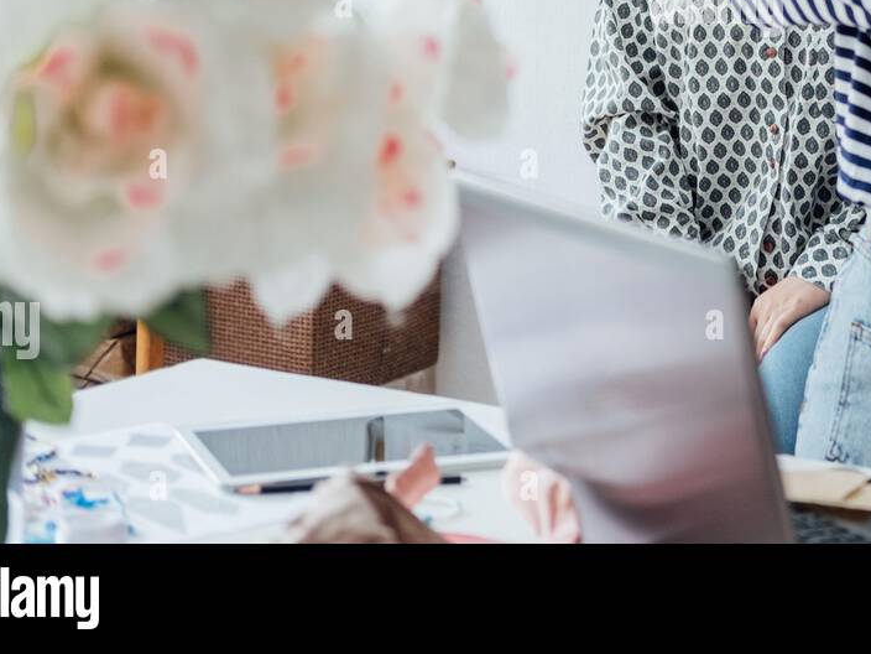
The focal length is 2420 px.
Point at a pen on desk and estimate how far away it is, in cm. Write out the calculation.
Location: (321, 478)
Endpoints: (235, 489), (464, 478)
Size in pixels = √((464 - 235)² + (489 - 478)²) = 229 px
Physical size ≈ 16.7 cm
Distance from the camera = focal length × physical size / size in pixels = 2420 × 16.7 / 229 = 176.5 cm
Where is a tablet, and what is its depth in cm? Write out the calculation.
Location: (337, 446)
Endpoints: (192, 453), (501, 444)
Size in pixels = √((501 - 192)² + (453 - 444)²) = 309 px
Physical size ≈ 23.4 cm
Distance from the camera = focal length × physical size / size in pixels = 2420 × 23.4 / 309 = 183.3 cm
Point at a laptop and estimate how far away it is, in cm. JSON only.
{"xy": [647, 382], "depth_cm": 147.8}
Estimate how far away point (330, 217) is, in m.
1.257
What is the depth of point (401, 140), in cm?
130.9
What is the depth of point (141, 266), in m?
1.225
